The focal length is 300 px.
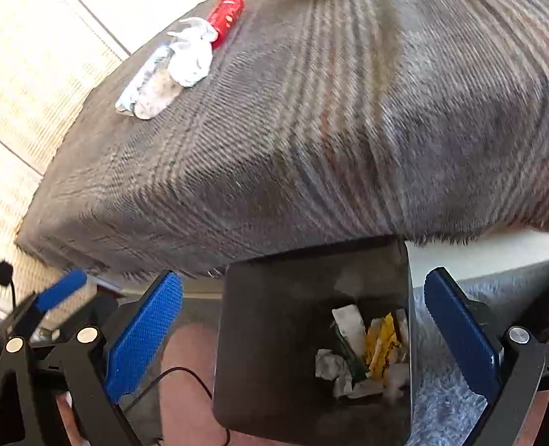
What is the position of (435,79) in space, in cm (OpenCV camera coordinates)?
(6.9, -6.1, 10.6)

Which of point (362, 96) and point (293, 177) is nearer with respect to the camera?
point (362, 96)

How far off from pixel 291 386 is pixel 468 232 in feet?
1.017

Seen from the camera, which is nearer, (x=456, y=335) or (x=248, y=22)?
(x=456, y=335)

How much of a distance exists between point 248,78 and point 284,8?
11.6 centimetres

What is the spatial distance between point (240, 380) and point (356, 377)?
0.172m

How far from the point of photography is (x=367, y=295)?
1.389ft

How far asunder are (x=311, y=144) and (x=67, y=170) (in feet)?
1.417

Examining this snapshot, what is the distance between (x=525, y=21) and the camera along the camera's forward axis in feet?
0.286

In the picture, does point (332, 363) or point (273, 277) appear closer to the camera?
point (273, 277)

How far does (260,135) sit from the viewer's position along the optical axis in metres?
0.151

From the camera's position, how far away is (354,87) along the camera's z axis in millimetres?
131

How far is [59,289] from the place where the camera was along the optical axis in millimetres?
216

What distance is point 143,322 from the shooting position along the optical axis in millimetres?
84

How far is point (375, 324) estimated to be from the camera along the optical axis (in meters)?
0.395

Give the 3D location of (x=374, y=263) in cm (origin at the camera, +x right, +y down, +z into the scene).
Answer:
(9.0, 3.8, 26.0)

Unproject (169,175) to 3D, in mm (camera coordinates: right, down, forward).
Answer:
(-68, -29, 184)

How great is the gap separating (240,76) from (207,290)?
0.459m

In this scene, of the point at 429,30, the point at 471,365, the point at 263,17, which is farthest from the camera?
the point at 263,17

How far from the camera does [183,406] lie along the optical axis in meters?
0.349

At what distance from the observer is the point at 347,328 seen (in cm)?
41.2

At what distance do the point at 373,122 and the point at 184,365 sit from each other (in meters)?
0.409

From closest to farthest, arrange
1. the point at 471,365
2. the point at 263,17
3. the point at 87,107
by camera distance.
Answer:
1. the point at 471,365
2. the point at 263,17
3. the point at 87,107
